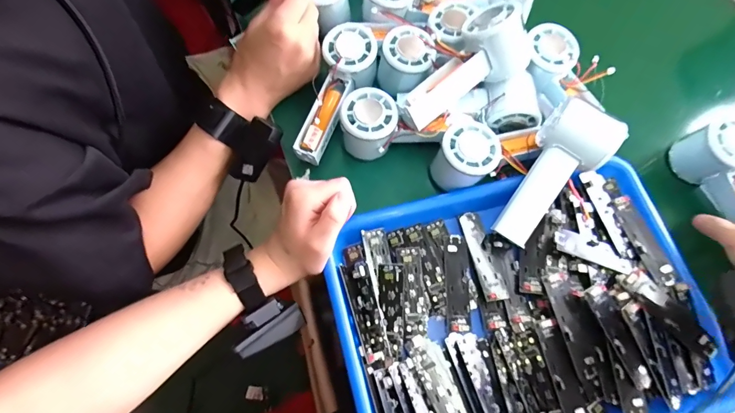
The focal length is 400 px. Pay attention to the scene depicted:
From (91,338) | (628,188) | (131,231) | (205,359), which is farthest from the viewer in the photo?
(205,359)

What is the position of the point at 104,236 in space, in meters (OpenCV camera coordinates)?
(-0.209, 0.024, 0.319)

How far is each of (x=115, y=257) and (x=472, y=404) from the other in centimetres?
33.1

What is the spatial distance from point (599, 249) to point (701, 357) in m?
0.119

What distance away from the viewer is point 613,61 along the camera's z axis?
1246mm

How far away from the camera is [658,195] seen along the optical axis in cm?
48.8

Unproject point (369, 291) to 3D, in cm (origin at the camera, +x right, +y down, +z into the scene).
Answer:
(0.2, 8.1, 38.1)

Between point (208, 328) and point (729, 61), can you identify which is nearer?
point (208, 328)

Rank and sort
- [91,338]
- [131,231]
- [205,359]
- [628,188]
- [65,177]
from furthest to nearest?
[205,359] > [628,188] > [131,231] > [91,338] > [65,177]

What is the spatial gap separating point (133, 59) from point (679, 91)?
1.363 metres

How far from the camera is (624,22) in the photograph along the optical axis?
1.183m

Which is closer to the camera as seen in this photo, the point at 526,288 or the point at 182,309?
the point at 182,309

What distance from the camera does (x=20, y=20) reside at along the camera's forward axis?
0.820 ft

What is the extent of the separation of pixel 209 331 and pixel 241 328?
712 mm

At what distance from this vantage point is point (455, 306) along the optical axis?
38.0 centimetres

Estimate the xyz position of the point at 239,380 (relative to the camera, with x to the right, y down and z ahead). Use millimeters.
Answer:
(-317, 433, 995)

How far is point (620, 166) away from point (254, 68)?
1.288ft

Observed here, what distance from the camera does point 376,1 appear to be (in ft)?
1.495

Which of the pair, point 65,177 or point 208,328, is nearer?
point 65,177

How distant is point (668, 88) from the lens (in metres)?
1.164

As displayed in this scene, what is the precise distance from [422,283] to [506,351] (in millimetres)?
95

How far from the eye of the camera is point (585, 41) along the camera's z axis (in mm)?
1261

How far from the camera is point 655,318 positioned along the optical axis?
362 mm
